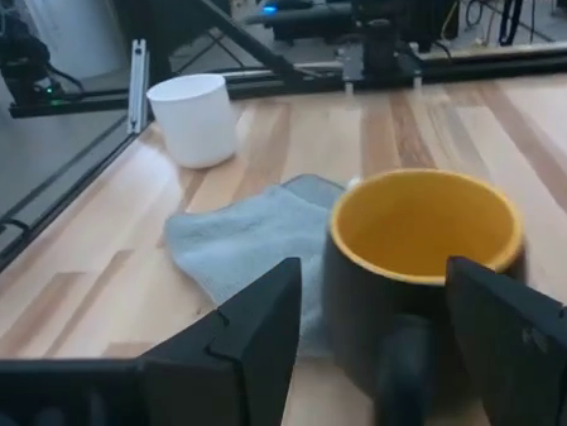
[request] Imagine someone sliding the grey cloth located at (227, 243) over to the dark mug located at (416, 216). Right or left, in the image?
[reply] right
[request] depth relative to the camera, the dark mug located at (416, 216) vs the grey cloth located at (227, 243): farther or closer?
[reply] closer
